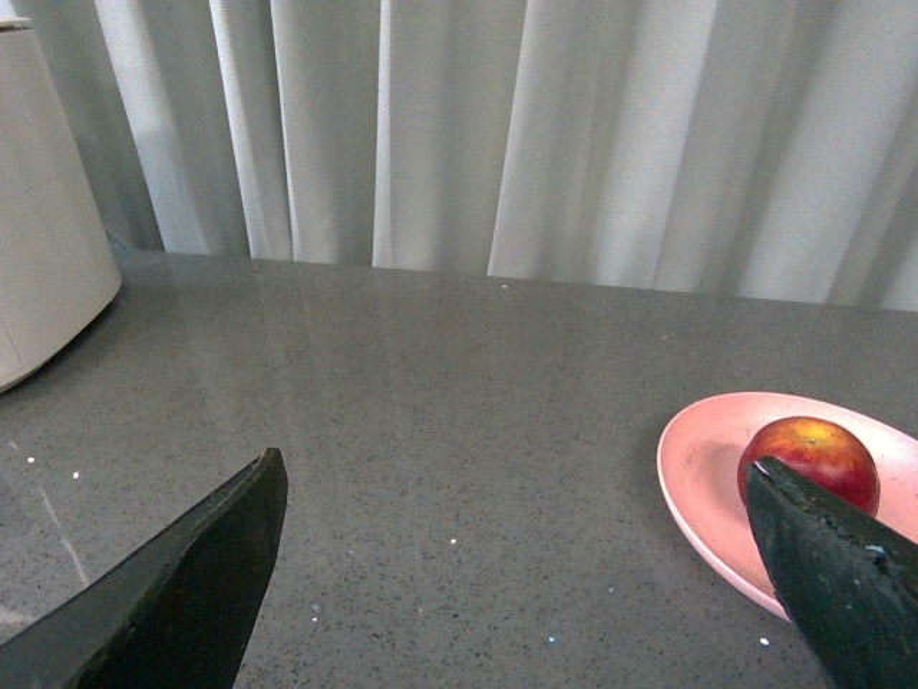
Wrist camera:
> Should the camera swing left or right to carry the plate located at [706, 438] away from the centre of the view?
Left.
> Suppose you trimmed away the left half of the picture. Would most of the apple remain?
Yes.
